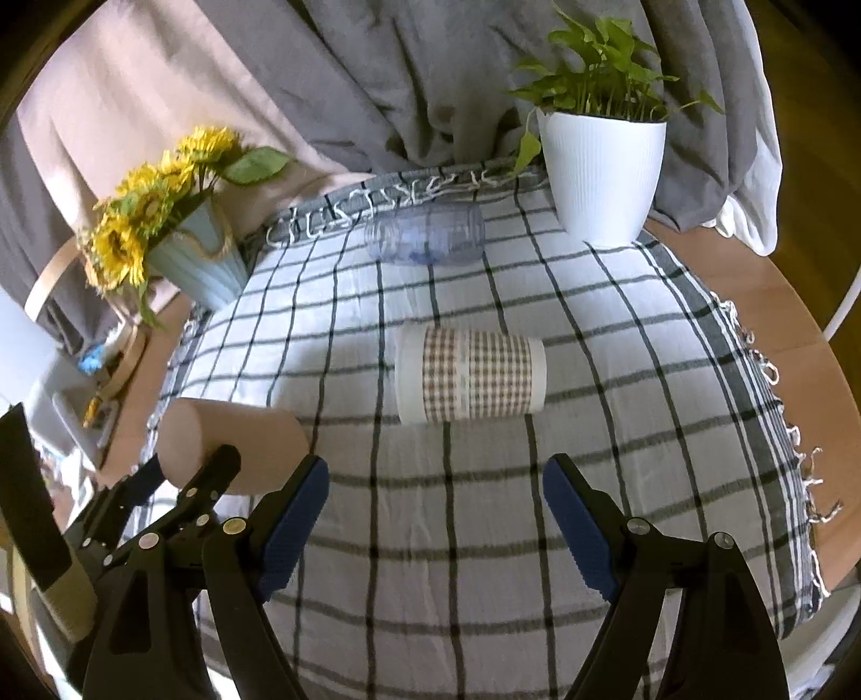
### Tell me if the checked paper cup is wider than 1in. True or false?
true

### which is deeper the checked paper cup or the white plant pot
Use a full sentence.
Of the checked paper cup and the white plant pot, the more remote from the camera is the white plant pot.

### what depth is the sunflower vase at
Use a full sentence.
From where the picture was taken, the sunflower vase is about 14.0in away.

